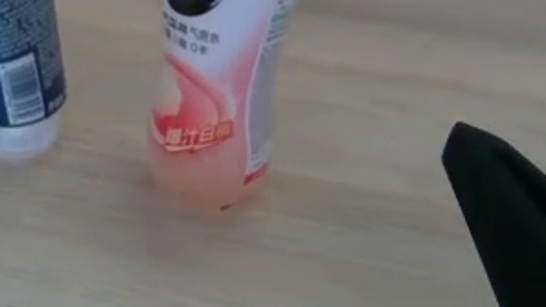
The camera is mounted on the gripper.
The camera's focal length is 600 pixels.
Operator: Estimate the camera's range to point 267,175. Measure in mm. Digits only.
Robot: 358
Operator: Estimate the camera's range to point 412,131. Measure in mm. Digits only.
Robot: 419
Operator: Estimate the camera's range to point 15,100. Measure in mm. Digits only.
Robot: 301
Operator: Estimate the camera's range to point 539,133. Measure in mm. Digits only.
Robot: 441
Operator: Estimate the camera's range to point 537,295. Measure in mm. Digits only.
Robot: 99
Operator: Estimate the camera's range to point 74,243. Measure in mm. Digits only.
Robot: 295
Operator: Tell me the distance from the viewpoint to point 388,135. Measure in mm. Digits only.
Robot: 411
